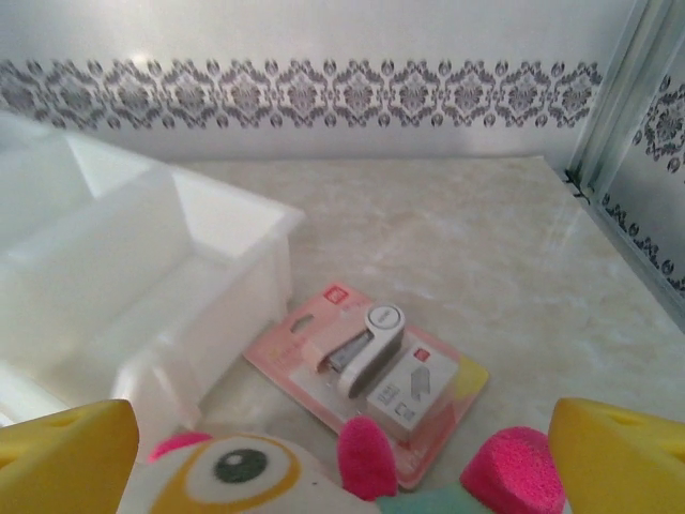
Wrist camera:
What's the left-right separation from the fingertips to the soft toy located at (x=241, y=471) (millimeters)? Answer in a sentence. Compared with the fingertips, the soft toy located at (x=241, y=471) sits off to the side by 39 mm left.
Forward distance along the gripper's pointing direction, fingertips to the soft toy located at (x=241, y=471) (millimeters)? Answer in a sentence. In the gripper's forward direction, the gap from the tips to the soft toy located at (x=241, y=471) measures 40 mm.
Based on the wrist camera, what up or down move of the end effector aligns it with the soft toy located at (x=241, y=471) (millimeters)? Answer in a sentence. Relative to where the jaws point in the wrist view, the soft toy located at (x=241, y=471) is 69 mm down.
